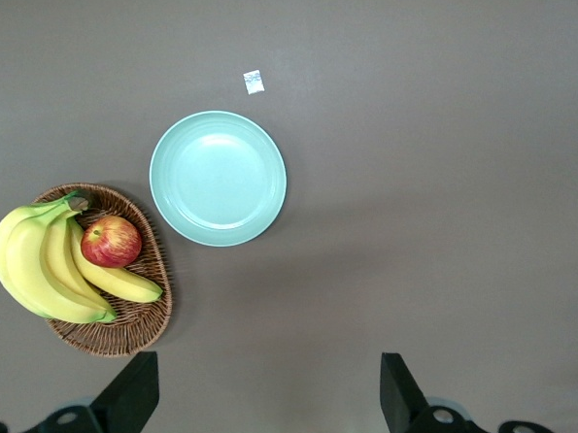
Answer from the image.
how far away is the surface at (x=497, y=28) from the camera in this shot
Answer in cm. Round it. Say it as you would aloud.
fifty-three centimetres

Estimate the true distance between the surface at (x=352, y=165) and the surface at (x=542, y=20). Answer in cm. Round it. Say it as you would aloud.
thirty-four centimetres

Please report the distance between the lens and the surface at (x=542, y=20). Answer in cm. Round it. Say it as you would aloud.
fifty-three centimetres

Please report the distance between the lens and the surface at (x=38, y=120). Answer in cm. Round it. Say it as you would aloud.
fifty-five centimetres

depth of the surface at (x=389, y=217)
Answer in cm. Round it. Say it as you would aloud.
fifty-nine centimetres

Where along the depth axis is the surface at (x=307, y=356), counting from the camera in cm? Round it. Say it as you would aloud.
sixty-four centimetres

